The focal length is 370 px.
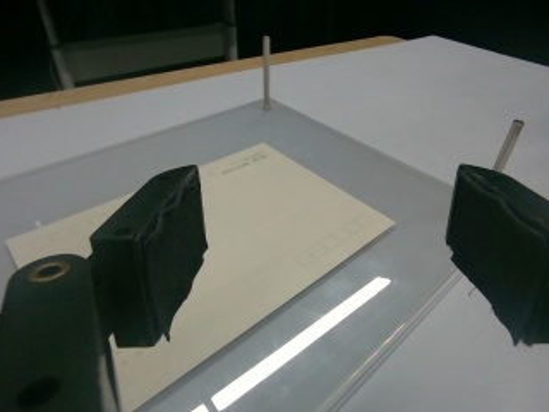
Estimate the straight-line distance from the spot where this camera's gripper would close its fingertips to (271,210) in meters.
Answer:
0.138

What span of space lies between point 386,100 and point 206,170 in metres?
0.233

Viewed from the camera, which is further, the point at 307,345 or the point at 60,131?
the point at 60,131

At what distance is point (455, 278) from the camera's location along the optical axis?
0.651ft

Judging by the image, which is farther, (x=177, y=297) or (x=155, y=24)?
(x=155, y=24)

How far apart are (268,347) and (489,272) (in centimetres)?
10.7

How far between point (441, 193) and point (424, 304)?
0.109 m

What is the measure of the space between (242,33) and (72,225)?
2.111m

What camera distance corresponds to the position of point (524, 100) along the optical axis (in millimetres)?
420

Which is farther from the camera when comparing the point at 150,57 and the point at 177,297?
the point at 150,57

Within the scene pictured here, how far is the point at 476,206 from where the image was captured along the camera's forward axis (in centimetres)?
9.1

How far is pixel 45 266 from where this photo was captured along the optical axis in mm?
76

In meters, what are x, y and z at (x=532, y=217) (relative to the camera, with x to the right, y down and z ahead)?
(0.054, 0.002, 0.074)

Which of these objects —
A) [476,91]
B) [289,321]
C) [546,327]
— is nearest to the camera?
[546,327]

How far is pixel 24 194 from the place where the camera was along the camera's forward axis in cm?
25.3

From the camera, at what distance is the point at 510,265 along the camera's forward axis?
8.0cm

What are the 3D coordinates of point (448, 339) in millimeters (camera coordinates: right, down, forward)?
(82, 63, 168)

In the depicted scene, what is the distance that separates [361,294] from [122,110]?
0.952 ft

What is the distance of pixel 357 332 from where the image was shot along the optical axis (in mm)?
172

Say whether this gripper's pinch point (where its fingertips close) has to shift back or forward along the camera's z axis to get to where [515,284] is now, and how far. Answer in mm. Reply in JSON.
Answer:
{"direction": "back", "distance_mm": 29}

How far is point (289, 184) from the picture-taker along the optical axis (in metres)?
0.268

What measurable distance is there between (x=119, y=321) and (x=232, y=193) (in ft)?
0.598

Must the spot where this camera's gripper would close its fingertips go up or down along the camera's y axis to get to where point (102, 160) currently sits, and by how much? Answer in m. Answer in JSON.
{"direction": "up", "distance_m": 0.030}

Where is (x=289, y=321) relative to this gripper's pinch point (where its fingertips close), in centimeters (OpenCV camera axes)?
(-0.6, 6.0, 7.0)

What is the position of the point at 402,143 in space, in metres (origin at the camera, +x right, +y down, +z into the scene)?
(0.114, -0.056, 0.324)

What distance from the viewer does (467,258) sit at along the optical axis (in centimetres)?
9.7

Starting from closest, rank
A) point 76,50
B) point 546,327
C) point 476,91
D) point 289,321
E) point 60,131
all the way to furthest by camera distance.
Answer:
point 546,327, point 289,321, point 60,131, point 476,91, point 76,50
